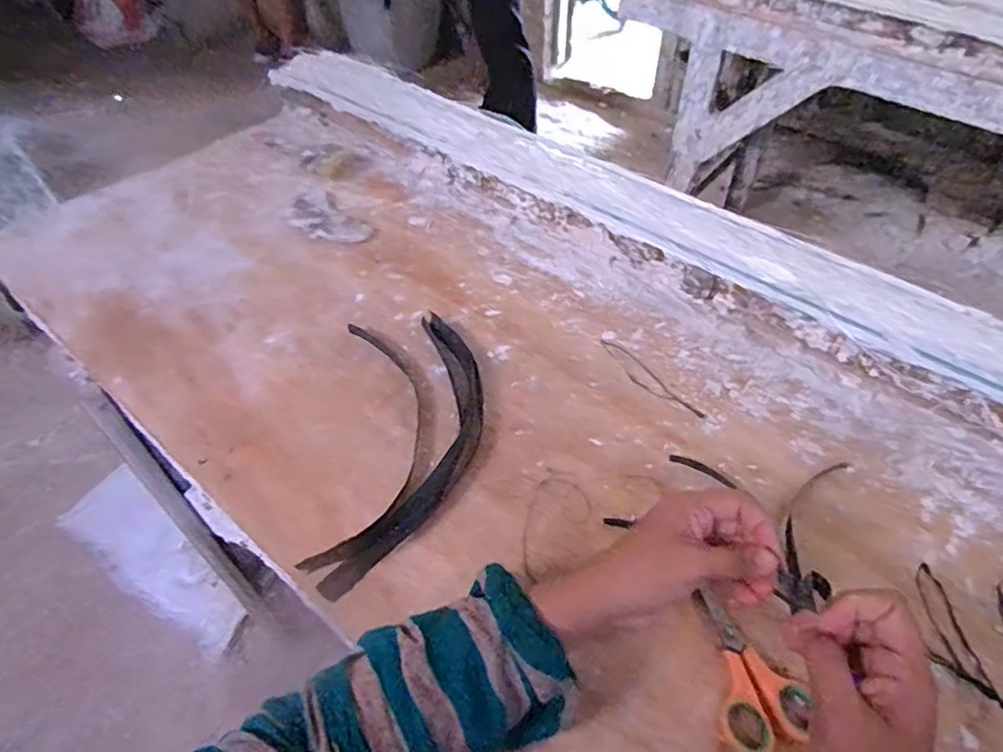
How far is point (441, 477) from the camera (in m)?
0.52
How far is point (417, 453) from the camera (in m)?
0.53
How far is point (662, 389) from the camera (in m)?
0.58
